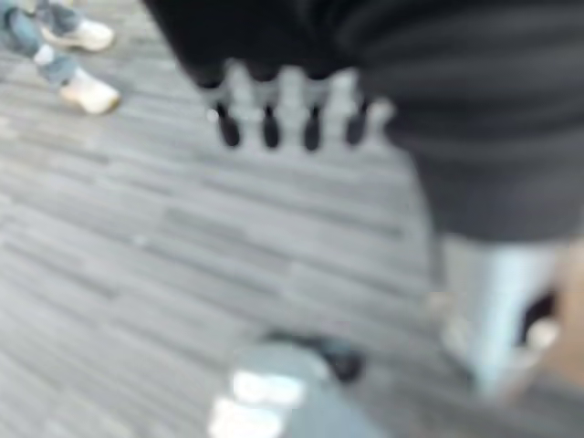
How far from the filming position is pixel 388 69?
0.221 ft

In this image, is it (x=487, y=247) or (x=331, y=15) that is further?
(x=487, y=247)

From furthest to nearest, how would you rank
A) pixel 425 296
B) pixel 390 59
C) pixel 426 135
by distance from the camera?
1. pixel 425 296
2. pixel 426 135
3. pixel 390 59

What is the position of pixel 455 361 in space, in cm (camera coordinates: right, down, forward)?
(9.6, 7.5, 17.4)

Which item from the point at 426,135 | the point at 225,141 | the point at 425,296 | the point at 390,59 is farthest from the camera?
the point at 425,296

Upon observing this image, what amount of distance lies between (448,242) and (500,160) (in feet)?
0.147

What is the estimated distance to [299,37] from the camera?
0.079m

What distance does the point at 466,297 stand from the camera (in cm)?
13.8

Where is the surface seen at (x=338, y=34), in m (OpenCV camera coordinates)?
(0.010, -0.050, 0.070)

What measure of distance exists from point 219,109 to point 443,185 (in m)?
0.101

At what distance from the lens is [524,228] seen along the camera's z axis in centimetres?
10.4

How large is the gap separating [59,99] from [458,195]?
3.810 feet

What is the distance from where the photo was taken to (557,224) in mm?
102

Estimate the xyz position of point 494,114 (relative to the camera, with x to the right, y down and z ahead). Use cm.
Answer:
(5.5, -3.5, 8.0)

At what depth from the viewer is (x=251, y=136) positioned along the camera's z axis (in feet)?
2.328

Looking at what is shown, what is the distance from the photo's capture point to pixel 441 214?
0.116 m

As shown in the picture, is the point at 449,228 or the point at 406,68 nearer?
the point at 406,68

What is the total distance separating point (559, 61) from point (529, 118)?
0.015 metres

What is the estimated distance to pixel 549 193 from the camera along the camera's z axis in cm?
9.3

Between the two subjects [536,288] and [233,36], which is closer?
[233,36]

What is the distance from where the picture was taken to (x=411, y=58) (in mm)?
62

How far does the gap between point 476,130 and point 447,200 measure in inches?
1.16

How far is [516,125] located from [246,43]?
0.263 feet
